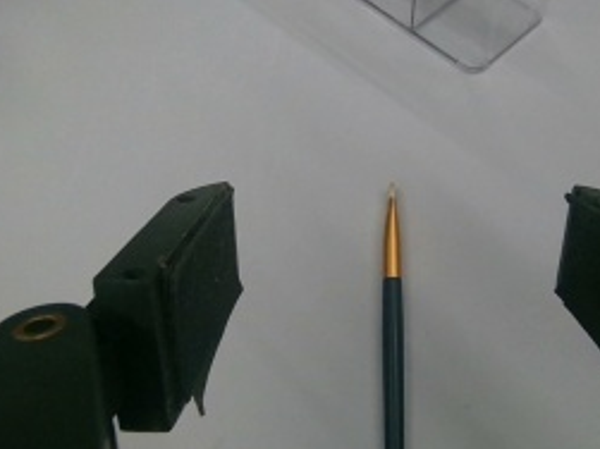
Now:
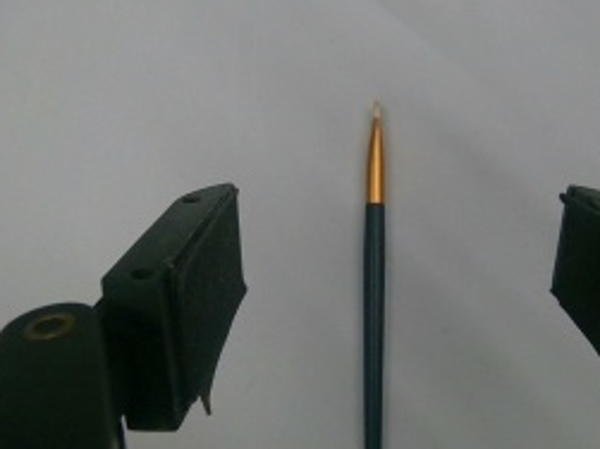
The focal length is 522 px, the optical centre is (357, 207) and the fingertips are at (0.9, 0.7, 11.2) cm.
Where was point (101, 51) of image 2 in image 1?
[135, 140]
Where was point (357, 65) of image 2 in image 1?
[372, 151]
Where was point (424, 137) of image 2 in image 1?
[438, 215]
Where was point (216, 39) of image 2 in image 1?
[242, 130]
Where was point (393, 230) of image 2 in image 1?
[410, 304]
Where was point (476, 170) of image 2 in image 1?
[490, 245]
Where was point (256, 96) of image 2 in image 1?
[279, 180]
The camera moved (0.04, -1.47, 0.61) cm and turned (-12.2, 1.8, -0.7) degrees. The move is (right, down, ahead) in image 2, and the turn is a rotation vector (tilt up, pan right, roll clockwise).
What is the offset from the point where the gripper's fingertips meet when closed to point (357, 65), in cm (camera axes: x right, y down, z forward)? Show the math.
Match in image 1: (372, 151)
Lens distortion: small
Without the rotation = (372, 151) rotated by (12.2, -1.8, 0.7) degrees = (357, 34)
Disparity in y = 34 - 65 = -31 px
Pixels from centre = 34 - 207 = -173 px
Depth = (focal length × move down - pixels from centre × move ahead) / disparity = (522 × (-1.47) - (-173) × 0.61) / (-31) = (-767.34 - (-105.53)) / (-31) = -661.81 / (-31) = 21.3 cm
Right of the camera = (x - centre x) × depth / focal length = (357 - 357) × 21.3 / 522 = 0.0 cm
Down from the camera = (y - centre y) × depth / focal length = (65 - 207) × 21.3 / 522 = -5.8 cm
Offset = (right, down, depth) - fingertips = (0.0, -5.8, 21.3) - (0.9, 0.7, 11.2) = (-0.9, -6.5, 10.1) cm
If I closed now, would that point be between the fingertips? no
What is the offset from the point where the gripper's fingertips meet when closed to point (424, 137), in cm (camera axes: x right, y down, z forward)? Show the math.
Match in image 1: (438, 215)
Lens distortion: small
Without the rotation = (438, 215) rotated by (12.2, -1.8, 0.7) degrees = (423, 104)
Disparity in y = 104 - 137 = -33 px
Pixels from centre = 104 - 207 = -103 px
Depth = (focal length × move down - pixels from centre × move ahead) / disparity = (522 × (-1.47) - (-103) × 0.61) / (-33) = (-767.34 - (-62.83)) / (-33) = -704.51 / (-33) = 21.3 cm
Right of the camera = (x - centre x) × depth / focal length = (424 - 357) × 21.3 / 522 = 2.7 cm
Down from the camera = (y - centre y) × depth / focal length = (137 - 207) × 21.3 / 522 = -2.9 cm
Offset = (right, down, depth) - fingertips = (2.7, -2.9, 21.3) - (0.9, 0.7, 11.2) = (1.8, -3.6, 10.1) cm
If I closed now, would that point be between the fingertips? no
